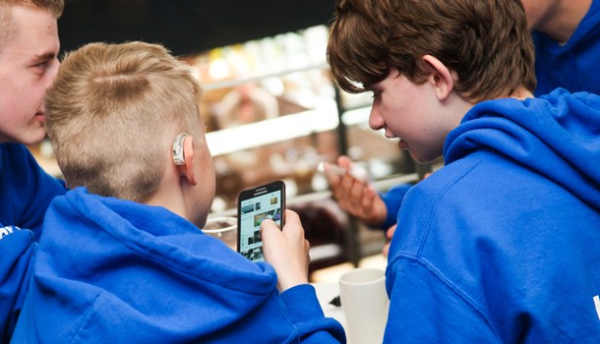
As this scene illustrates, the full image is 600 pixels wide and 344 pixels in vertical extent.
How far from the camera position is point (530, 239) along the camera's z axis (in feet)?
2.95

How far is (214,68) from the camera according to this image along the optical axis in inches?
140

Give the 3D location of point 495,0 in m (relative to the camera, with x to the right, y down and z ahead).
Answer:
(0.31, -0.27, 1.09)

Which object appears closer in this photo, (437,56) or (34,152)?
(437,56)

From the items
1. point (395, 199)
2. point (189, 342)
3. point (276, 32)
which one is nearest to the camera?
point (189, 342)

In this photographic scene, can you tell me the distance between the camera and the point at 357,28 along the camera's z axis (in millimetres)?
1116

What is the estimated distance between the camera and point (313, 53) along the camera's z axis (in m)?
3.54

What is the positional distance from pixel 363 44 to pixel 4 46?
2.19 ft

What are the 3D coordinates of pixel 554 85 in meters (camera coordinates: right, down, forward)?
(0.63, -0.22, 1.73)

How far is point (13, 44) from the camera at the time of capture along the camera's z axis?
128 centimetres

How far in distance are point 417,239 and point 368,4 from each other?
397 millimetres

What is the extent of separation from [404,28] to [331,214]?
270 centimetres

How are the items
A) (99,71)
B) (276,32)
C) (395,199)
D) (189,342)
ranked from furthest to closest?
(276,32)
(395,199)
(99,71)
(189,342)

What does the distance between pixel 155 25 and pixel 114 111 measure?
2.59 meters

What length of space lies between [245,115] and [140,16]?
0.73 m

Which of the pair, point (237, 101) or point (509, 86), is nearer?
point (509, 86)

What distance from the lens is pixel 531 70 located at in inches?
44.9

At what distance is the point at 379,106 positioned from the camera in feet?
3.74

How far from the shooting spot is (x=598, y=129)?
968 mm

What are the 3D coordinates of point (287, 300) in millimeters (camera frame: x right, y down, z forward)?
(-17, 180, 978)

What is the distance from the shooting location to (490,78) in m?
1.09

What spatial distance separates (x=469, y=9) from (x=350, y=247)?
276 cm
